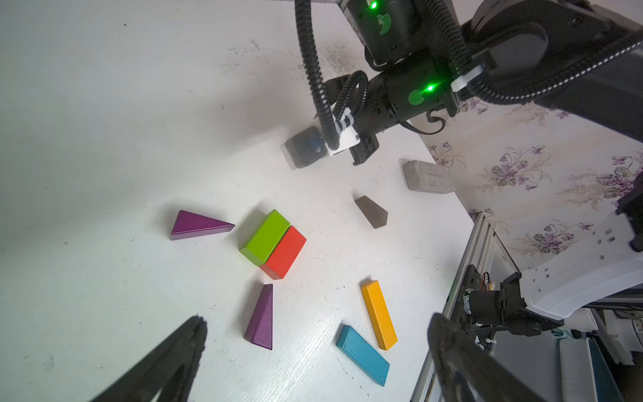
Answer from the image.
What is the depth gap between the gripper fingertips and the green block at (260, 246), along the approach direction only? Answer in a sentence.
In the gripper's forward direction, the gap from the tips to the green block at (260, 246) measures 16 centimeters.

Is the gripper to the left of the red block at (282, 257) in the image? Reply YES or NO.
NO

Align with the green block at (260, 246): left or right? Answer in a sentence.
To grasp the green block at (260, 246), the jaws have to slide left.

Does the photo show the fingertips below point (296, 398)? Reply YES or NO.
NO.

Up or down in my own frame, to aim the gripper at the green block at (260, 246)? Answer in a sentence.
To aim directly at the green block at (260, 246), the end effector must shift, in its own frame, down.

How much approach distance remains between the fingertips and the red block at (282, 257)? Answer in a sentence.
Moving straight along its axis, the tool tip reaches the level of the red block at (282, 257) after 16 centimeters.

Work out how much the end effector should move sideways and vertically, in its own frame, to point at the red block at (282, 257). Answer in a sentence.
The in-plane displacement from the gripper axis to the red block at (282, 257) amounts to 4 centimeters left and 10 centimeters down.

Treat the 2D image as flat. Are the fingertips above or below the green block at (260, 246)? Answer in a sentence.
The fingertips appear below the green block at (260, 246) in the 2D image.

